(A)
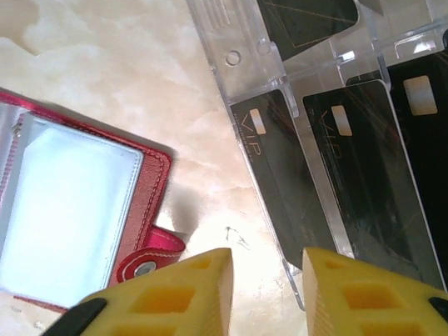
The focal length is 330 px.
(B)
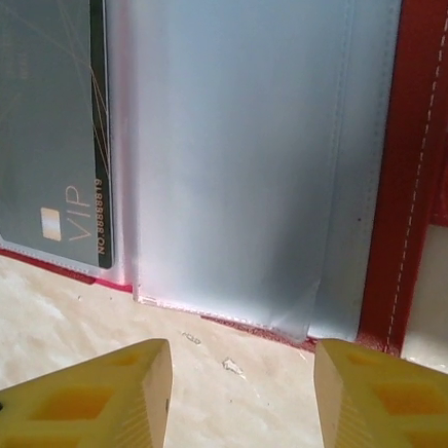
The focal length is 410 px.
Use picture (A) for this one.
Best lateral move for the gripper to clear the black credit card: left.
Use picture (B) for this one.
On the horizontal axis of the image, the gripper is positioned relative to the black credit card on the right.
